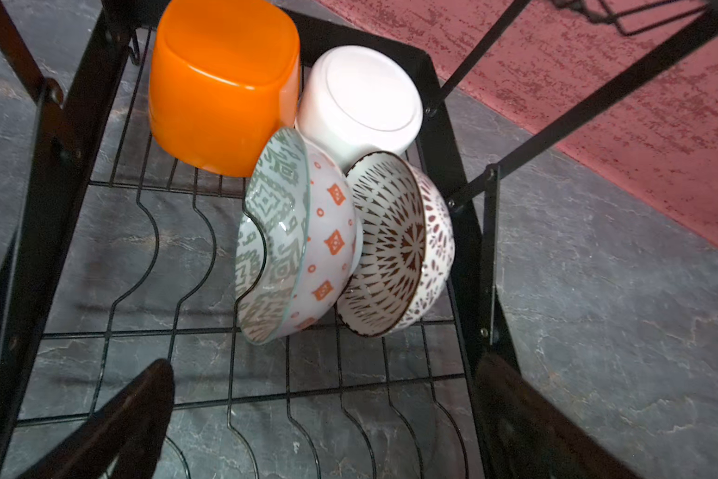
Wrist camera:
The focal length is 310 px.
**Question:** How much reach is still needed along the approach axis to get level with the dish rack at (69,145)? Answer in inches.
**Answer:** 4.2

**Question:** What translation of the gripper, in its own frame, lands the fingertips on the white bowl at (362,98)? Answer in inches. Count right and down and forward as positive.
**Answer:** [1.4, -1.7, 7.7]

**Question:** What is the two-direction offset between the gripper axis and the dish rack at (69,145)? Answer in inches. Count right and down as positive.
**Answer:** [-5.4, -1.3]

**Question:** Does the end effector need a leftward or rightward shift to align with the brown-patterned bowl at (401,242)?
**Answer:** right

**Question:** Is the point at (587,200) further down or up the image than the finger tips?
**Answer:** up

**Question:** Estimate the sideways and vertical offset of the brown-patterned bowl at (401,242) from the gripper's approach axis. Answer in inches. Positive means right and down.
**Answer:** [2.5, 2.0]

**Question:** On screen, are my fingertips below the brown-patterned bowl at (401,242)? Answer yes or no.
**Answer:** yes

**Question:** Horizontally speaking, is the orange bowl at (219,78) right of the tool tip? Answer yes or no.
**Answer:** no

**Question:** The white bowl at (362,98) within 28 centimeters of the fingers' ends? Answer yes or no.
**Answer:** yes

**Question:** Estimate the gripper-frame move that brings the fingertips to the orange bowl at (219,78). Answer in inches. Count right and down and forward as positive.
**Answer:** [-2.3, -2.5, 5.2]

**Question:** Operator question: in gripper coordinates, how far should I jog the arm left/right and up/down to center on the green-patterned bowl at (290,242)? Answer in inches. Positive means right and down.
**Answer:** [-0.8, 1.9]

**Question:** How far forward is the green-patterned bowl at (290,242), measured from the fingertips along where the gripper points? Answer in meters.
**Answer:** 0.138

